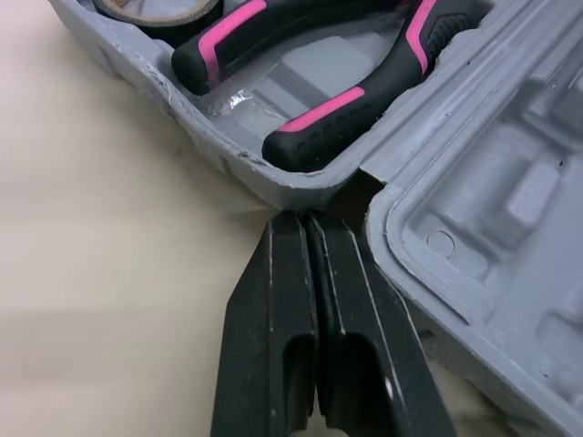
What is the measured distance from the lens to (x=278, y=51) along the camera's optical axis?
0.121 m

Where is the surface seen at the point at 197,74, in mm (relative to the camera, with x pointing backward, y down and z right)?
(-104, -42, -27)

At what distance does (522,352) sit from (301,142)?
2.75 inches

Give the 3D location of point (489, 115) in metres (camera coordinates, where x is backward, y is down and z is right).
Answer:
(-0.099, -0.029, 0.056)

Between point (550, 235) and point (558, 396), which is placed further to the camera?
point (550, 235)

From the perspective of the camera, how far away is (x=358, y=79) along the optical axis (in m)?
0.118

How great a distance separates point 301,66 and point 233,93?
0.025 meters

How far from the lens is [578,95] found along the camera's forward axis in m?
0.110

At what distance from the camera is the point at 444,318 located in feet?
0.231

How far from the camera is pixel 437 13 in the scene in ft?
0.396

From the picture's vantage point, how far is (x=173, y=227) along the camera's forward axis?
0.099m

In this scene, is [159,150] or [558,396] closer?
[558,396]

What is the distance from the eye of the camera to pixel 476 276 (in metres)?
0.091

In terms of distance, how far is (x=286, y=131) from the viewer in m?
0.093

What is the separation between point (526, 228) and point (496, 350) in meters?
0.042

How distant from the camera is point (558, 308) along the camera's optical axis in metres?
0.087

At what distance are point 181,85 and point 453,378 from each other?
109mm

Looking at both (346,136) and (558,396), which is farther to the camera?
(346,136)

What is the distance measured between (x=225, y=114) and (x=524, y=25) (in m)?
0.107

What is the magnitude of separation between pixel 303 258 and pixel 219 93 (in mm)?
69

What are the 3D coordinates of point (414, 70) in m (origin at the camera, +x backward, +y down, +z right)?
(-0.111, -0.046, 0.039)
